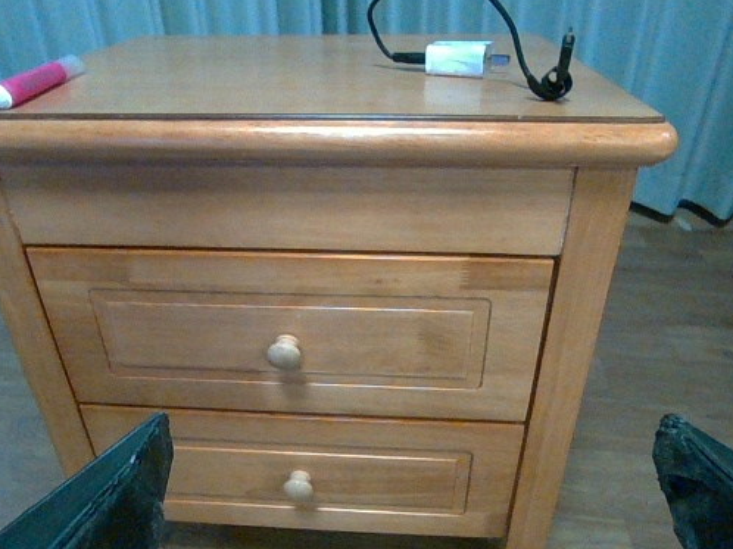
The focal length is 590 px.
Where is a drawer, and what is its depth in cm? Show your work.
Position in the image: (398, 334)
Edge pixels: (52, 325), (539, 340)
Size in pixels = √((539 − 52)² + (340 − 325)²) = 487 px
Physical size ≈ 36.6 cm
Distance = focal length × physical size ÷ size in pixels = 590 × 36.6 ÷ 487 = 44.3 cm
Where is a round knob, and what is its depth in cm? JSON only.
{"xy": [286, 349], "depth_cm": 42.2}
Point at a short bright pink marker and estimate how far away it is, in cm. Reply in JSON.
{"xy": [27, 84], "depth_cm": 39.6}
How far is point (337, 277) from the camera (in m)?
0.41
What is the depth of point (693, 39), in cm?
116.4
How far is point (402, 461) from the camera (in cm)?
49.9
